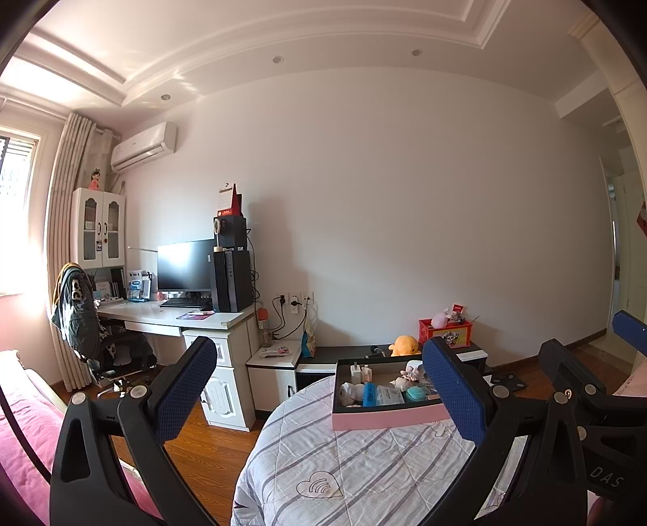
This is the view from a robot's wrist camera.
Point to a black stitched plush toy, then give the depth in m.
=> Black stitched plush toy not found.
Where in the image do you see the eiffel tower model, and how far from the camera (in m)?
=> No eiffel tower model visible.
